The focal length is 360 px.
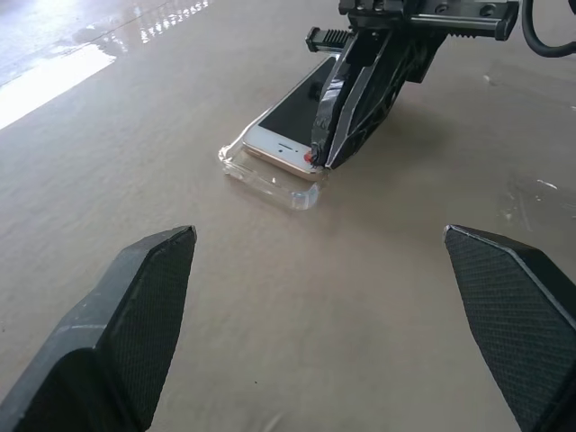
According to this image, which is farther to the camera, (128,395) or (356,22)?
(356,22)

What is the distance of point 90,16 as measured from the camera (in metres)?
0.31

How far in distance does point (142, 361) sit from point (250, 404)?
7.0 cm

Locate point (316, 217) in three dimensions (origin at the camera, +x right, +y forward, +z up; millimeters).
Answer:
(14, 181, 0)

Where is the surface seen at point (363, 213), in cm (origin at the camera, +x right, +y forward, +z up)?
(3.9, 18.3, 0.2)

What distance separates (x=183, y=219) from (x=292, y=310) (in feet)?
0.23

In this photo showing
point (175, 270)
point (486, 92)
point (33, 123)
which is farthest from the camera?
point (486, 92)

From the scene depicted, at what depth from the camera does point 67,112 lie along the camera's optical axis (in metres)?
0.22

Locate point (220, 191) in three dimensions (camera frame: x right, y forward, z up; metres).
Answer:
(-0.036, 0.189, 0.014)

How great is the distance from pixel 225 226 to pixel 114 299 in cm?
11.1

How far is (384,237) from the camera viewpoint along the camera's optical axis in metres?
0.17

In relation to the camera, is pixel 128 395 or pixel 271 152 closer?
pixel 128 395

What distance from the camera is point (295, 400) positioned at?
0.13 metres

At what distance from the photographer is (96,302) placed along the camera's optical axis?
0.208ft

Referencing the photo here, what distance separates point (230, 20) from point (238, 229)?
0.23 m

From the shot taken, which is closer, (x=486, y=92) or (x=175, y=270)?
(x=175, y=270)

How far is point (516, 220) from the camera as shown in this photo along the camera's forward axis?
18.5cm

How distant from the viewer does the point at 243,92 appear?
0.25 m

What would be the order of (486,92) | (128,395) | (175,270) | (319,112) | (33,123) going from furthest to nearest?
(486,92) → (33,123) → (319,112) → (175,270) → (128,395)

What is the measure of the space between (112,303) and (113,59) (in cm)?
26.2

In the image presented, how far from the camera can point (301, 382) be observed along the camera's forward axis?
13.0 centimetres

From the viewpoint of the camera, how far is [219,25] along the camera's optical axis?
0.31 m

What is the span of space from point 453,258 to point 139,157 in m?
0.17
